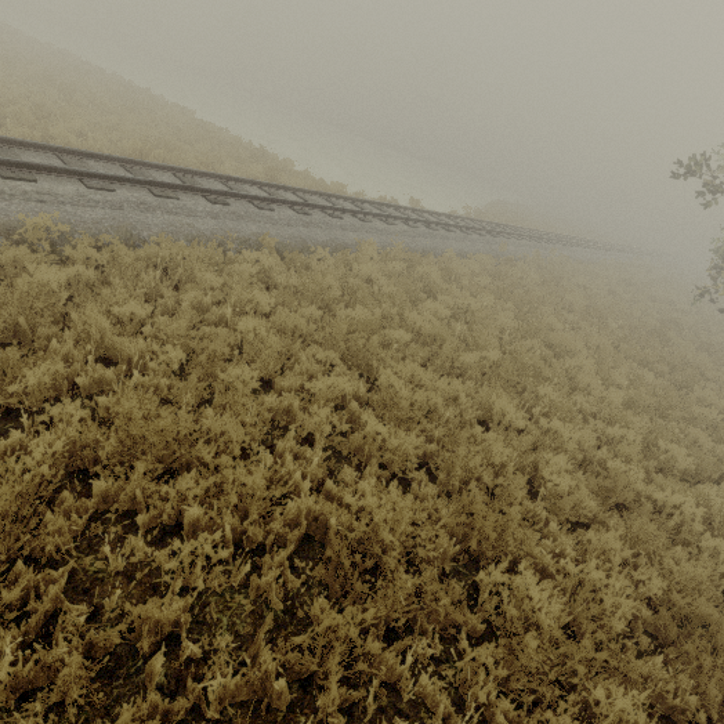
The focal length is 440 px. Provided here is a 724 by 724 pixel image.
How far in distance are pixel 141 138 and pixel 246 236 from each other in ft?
26.0

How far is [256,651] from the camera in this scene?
3309 mm

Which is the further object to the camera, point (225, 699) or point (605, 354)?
point (605, 354)

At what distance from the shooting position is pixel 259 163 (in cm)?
1668

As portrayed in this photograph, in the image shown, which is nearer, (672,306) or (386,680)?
(386,680)

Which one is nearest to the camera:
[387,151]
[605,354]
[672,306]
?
[605,354]

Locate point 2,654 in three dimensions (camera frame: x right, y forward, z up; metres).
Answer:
(-2.09, 2.86, -1.69)

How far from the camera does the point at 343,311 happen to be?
25.8 feet

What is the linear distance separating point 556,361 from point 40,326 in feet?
29.3

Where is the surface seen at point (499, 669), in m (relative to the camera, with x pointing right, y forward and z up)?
(1.06, 3.50, -2.33)

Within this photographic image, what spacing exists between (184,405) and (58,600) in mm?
2002

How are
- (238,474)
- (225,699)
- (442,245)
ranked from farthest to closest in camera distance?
(442,245)
(238,474)
(225,699)

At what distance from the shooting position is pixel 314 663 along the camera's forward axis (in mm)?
3197

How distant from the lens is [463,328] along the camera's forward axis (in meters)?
9.43

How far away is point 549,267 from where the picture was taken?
1848 cm

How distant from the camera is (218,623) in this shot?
3.55m

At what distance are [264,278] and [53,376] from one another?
183 inches

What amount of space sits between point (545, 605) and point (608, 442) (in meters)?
4.35

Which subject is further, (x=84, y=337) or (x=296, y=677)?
(x=84, y=337)

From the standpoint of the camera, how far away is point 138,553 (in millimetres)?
3715
